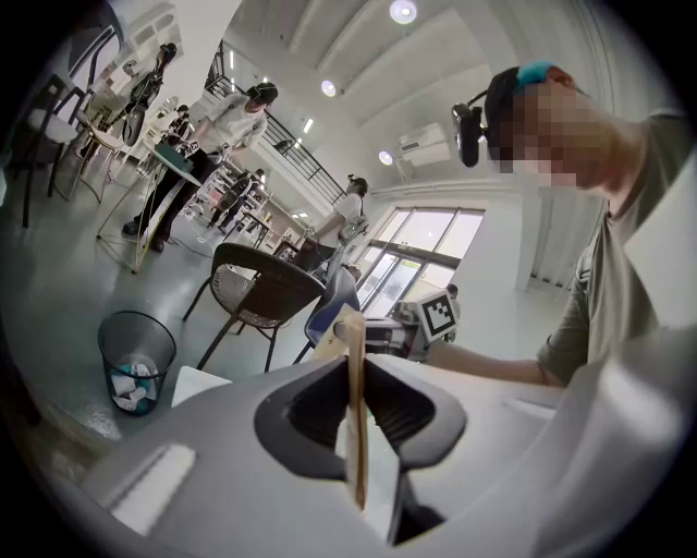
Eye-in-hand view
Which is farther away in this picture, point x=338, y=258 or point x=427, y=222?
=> point x=427, y=222
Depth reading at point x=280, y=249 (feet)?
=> 6.9 ft
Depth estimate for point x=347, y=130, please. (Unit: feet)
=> 14.2 ft
